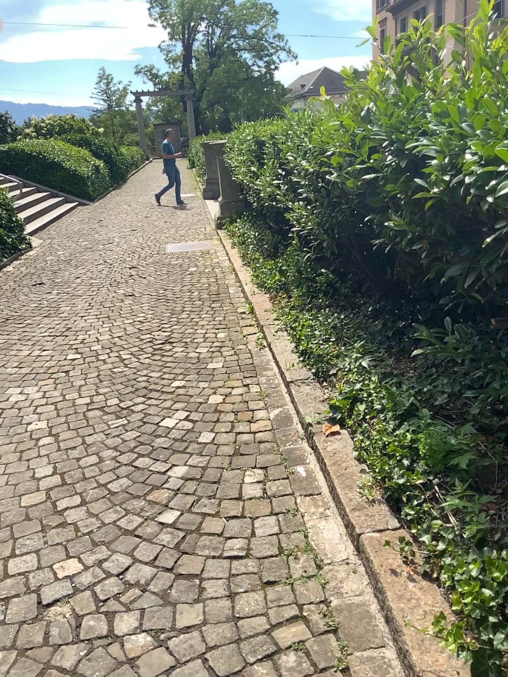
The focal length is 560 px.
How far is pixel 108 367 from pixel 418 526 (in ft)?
8.03

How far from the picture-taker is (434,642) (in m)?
1.50

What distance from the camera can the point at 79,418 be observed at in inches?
120

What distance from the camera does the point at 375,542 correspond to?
1.86 metres

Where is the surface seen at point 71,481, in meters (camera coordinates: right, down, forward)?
(-0.80, 0.67, 2.49)

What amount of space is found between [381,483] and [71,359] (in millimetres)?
2503

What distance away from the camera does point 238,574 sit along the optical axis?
1.90 meters

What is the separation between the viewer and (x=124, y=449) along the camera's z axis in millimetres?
2729

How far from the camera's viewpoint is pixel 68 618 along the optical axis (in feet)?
5.78

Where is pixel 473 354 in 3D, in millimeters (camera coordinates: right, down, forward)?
(805, 85, 2053)

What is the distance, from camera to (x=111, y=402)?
10.6 feet

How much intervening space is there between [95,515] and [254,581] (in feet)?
2.47

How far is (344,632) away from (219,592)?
16.5 inches

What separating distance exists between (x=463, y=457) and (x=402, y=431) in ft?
0.94

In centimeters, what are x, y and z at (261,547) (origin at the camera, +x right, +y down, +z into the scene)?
(3, 78, 202)

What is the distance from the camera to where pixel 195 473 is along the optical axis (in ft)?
8.20

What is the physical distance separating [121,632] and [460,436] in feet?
4.37

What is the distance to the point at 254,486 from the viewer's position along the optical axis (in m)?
2.36
